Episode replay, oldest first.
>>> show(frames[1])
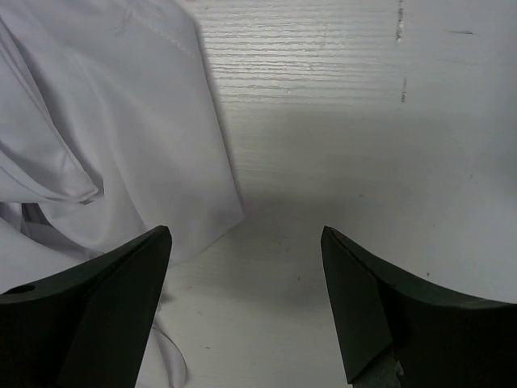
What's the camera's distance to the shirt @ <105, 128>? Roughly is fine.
19cm
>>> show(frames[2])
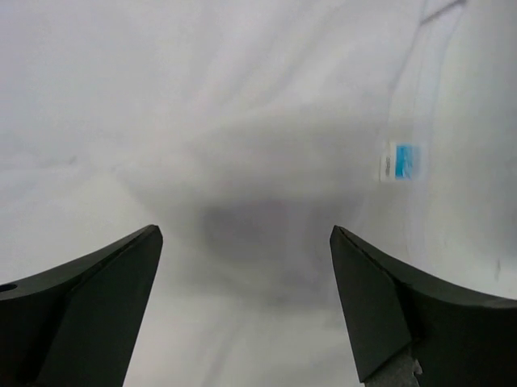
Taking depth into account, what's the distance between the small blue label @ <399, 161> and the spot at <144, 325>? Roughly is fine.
22cm
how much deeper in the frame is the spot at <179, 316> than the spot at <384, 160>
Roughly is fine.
4cm
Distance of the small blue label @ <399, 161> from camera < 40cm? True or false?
true
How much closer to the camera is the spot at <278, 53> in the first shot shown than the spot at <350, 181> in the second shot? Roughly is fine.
3cm
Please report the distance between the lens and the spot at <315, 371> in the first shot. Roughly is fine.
23cm
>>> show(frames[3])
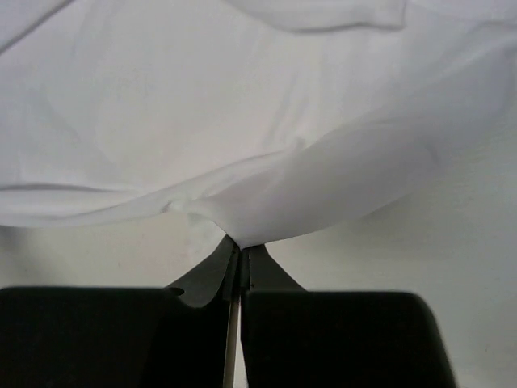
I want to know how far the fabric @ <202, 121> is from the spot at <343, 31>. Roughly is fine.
12cm
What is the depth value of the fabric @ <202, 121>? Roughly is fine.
26cm
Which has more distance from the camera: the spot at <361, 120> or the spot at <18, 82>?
the spot at <18, 82>
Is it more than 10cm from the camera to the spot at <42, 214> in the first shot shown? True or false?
true
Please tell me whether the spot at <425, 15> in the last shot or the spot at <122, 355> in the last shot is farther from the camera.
the spot at <425, 15> in the last shot
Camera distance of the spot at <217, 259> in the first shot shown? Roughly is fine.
21cm
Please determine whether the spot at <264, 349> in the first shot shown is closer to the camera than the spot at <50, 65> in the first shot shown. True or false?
false
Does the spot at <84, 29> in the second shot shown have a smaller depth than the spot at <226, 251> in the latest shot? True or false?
false
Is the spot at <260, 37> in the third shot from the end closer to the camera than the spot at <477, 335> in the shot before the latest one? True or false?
false
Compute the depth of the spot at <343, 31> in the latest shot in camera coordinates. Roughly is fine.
20cm
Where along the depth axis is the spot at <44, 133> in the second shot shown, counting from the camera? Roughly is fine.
21cm
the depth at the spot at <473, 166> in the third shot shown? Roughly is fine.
20cm
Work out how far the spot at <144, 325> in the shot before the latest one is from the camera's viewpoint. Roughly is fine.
24cm
